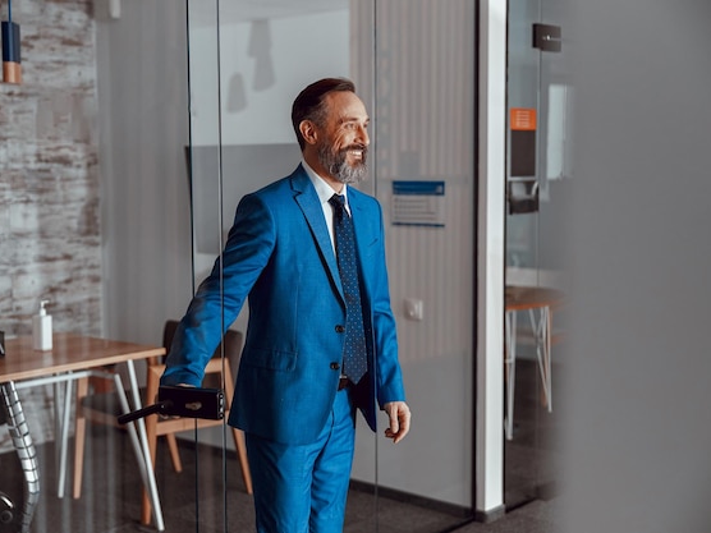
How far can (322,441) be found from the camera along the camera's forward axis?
2.38 metres

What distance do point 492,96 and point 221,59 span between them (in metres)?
1.65

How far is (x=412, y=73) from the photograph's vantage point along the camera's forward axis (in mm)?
3480

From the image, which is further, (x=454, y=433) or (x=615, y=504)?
(x=454, y=433)

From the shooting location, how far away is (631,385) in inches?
23.0

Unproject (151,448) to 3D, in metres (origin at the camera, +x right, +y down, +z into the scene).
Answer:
(-0.56, 0.50, 2.45)

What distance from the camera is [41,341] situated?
235cm

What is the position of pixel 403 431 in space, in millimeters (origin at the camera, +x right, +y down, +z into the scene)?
(141, 487, 2647)

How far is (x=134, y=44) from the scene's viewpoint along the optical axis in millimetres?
2339

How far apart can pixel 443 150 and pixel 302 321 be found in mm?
1608

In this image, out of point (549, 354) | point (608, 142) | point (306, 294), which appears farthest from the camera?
point (549, 354)

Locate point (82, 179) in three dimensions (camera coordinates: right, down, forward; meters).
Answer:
(-0.72, -0.23, 2.36)

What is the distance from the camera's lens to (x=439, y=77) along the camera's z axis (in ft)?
11.9

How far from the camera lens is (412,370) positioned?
357 centimetres

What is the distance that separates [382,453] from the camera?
10.4 ft

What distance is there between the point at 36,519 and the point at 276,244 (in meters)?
0.99

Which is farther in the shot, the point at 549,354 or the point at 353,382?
the point at 549,354

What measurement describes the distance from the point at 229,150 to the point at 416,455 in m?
1.67

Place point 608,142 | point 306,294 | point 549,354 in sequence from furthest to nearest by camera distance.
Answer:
1. point 549,354
2. point 306,294
3. point 608,142

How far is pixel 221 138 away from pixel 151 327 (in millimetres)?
543

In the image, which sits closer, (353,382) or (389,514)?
(353,382)

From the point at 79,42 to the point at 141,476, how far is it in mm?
1166

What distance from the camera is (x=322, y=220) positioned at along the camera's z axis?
2343mm
